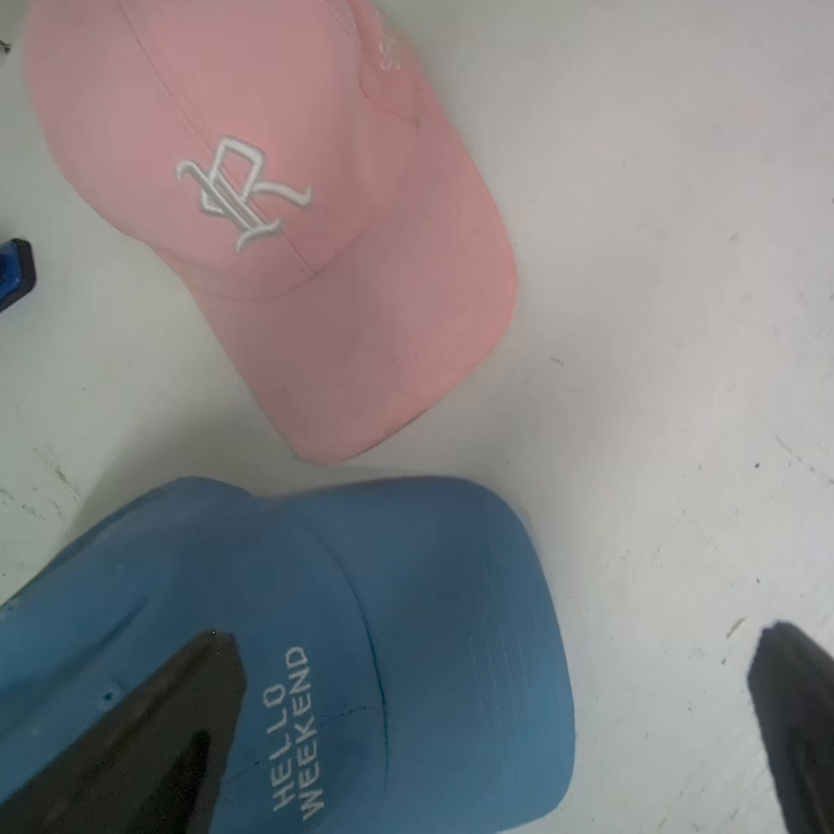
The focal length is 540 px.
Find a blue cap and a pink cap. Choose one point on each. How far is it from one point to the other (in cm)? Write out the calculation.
Blue cap: pixel (375, 590), depth ≈ 22.1 cm
Pink cap: pixel (242, 118), depth ≈ 21.2 cm
Difference in the image plane ≈ 18.3 cm
Depth difference = 22.1 − 21.2 = 0.9 cm
Distance = √(difference in the image plane² + depth difference²) = √(18.3² + 0.9²) = 18.3 cm
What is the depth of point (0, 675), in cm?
18.9
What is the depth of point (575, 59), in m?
0.27
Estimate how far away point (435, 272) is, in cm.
24.6
